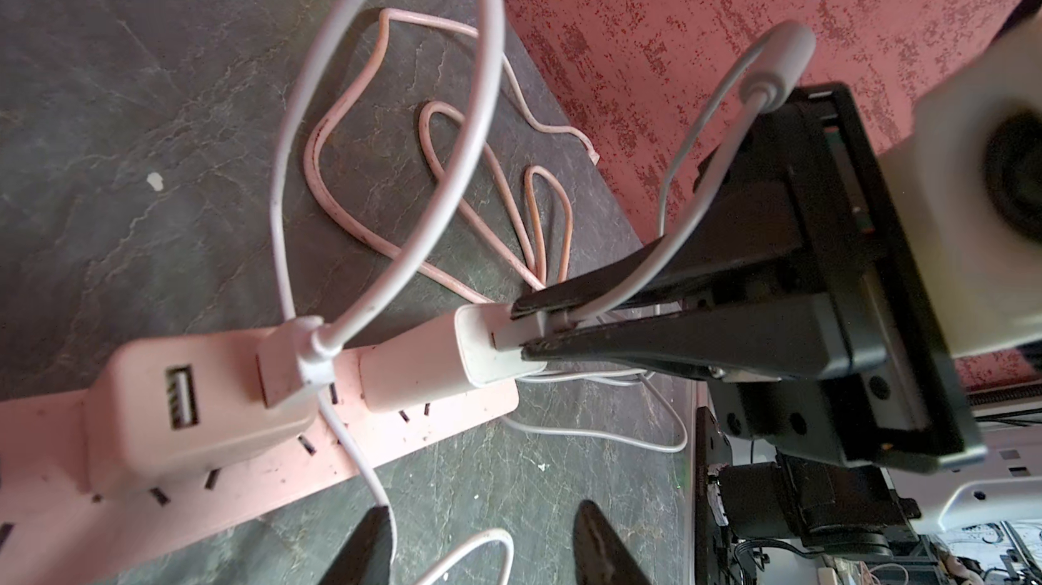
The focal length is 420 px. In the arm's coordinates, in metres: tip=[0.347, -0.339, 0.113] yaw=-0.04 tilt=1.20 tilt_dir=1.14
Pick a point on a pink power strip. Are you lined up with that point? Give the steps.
Pink power strip: at (0, 528)
Where the gripper would land if it went straight down: (291, 543)
Error right in the picture ≈ -0.078 m
Error up in the picture ≈ -0.001 m
Picture right, in the arm's axes = (cos(yaw), sin(yaw)) = (cos(-0.04), sin(-0.04)) = (0.999, -0.040)
Picture up, in the arm's axes = (-sin(yaw), cos(yaw)) = (0.040, 0.999)
Move = error right · picture right + error up · picture up = -0.078 · (0.999, -0.040) + (-0.001) · (0.040, 0.999) = (-0.078, 0.002) m
New position = tip + move = (0.347, -0.339) + (-0.078, 0.002) = (0.269, -0.337) m
Length of the move = √((-0.078)² + 0.002²) = 0.078 m
Lined up (within 0.02 m)? 0.078 ≥ 0.02, so no
